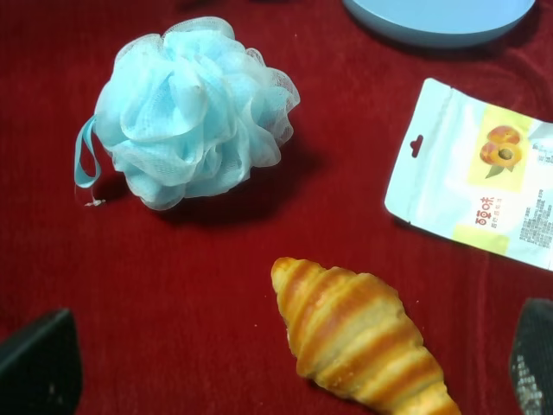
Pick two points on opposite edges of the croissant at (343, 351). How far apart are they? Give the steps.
Real size ≈ 7.8 cm
Edges: (302, 376), (406, 315)
Size in pixels = √((406 − 302)² + (376 − 315)²) = 121 px
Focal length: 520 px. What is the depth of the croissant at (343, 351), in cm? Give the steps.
Distance = focal length × real size / size in pixels = 520 × 7.8 / 121 = 33.5 cm
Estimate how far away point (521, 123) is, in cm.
43.8
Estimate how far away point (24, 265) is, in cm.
39.4
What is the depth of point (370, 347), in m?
0.319
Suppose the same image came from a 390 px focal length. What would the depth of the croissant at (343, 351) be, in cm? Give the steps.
Distance = focal length × real size / size in pixels = 390 × 7.8 / 121 = 25.1 cm
